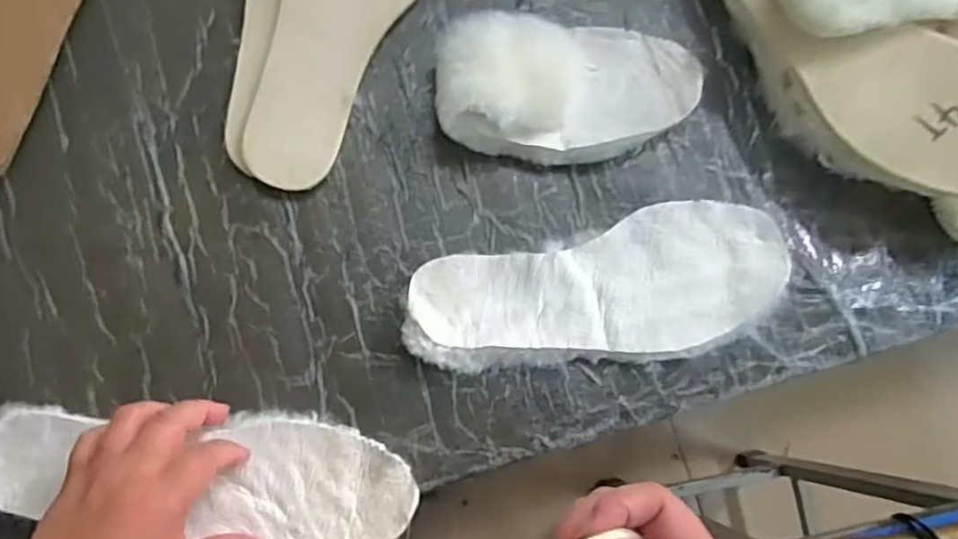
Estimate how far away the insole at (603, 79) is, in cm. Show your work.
Edge pixels: (436, 52), (701, 97)
Actual size ≈ 18.6 cm
Size in the image = √((701 − 436)² + (97 − 52)²) = 269 px
Focal length ≈ 680 px
Distance = focal length × actual size ÷ size in the image = 680 × 18.6 ÷ 269 = 47.0 cm
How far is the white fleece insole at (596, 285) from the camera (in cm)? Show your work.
Edge pixels: (404, 347), (789, 251)
Actual size ≈ 26.8 cm
Size in the image = √((789 − 404)² + (347 − 251)²) = 397 px
Distance = focal length × actual size ÷ size in the image = 680 × 26.8 ÷ 397 = 45.9 cm
